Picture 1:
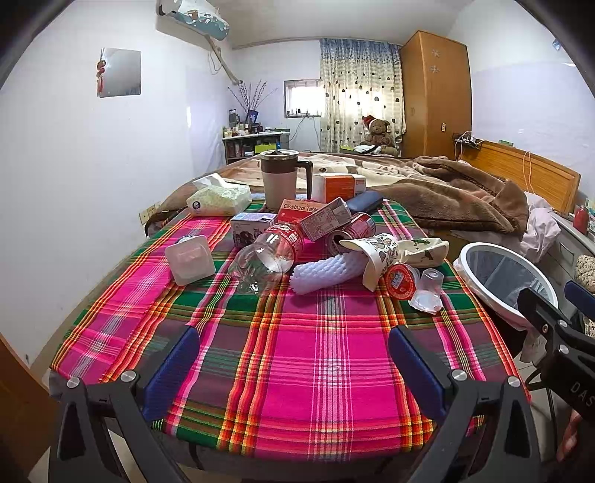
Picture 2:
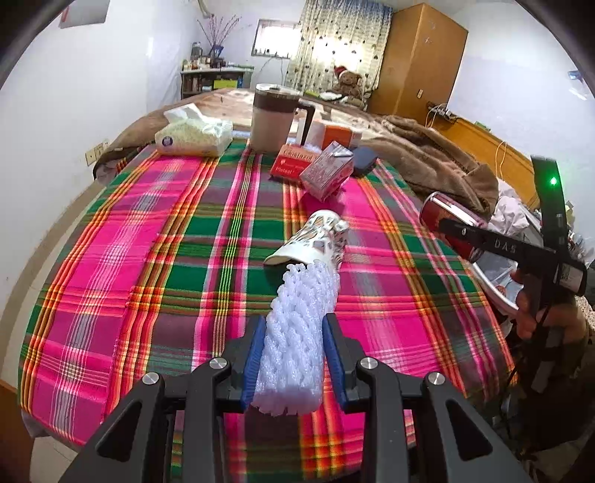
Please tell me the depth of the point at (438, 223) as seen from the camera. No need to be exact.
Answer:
~228 mm
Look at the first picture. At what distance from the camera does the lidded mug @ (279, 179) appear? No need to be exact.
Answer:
~480 mm
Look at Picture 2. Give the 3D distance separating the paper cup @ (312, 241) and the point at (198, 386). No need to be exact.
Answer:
~168 mm
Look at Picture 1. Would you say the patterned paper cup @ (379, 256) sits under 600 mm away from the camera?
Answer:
Yes
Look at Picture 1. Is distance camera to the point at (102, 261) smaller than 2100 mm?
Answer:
Yes
